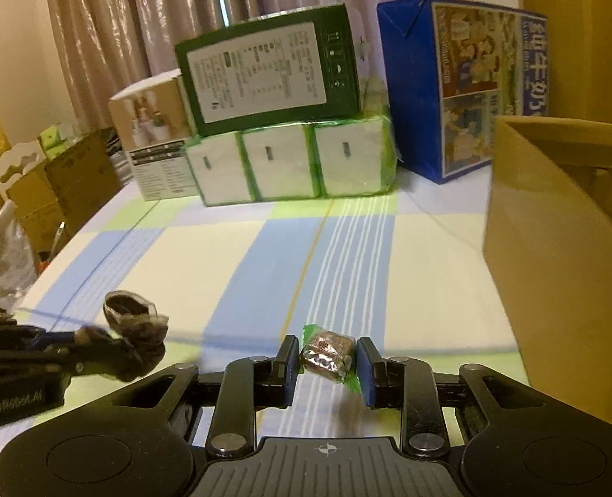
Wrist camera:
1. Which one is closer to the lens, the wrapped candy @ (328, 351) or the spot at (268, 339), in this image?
wrapped candy @ (328, 351)
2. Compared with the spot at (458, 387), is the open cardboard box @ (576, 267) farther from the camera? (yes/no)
Yes.
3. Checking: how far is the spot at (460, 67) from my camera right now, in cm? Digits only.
31.6
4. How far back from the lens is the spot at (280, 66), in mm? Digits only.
323
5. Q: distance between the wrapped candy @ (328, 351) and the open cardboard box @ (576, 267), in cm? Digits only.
11.7
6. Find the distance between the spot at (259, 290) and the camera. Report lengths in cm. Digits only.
29.8
